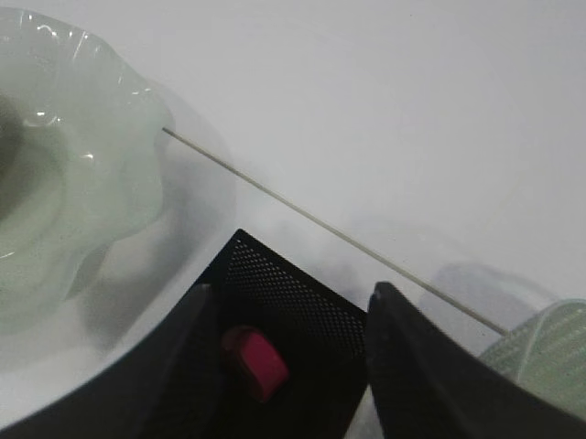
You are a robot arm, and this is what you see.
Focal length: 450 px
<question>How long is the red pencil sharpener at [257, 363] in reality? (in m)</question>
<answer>It measures roughly 0.04 m.</answer>
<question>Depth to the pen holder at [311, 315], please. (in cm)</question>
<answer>That's 19 cm.</answer>
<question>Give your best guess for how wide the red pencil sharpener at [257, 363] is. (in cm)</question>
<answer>About 2 cm.</answer>
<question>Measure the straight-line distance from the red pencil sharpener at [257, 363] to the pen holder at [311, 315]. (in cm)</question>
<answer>Looks like 5 cm.</answer>
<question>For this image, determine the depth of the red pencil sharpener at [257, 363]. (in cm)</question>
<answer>It's about 22 cm away.</answer>
